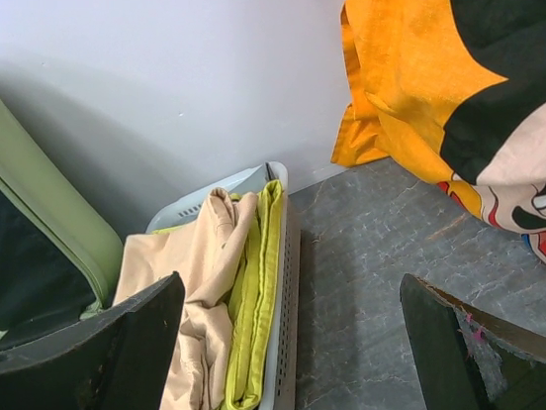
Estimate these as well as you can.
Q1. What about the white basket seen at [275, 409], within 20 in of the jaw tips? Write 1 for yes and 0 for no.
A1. 1

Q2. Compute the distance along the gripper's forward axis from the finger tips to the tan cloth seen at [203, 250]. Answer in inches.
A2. 7.8 in

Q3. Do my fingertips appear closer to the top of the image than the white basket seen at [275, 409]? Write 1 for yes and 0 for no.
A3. 1

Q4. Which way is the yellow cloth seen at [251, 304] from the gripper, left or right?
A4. left

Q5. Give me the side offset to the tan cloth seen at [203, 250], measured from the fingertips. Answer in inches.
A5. left 4.2 in

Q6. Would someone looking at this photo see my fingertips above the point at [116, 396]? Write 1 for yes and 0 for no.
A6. 1

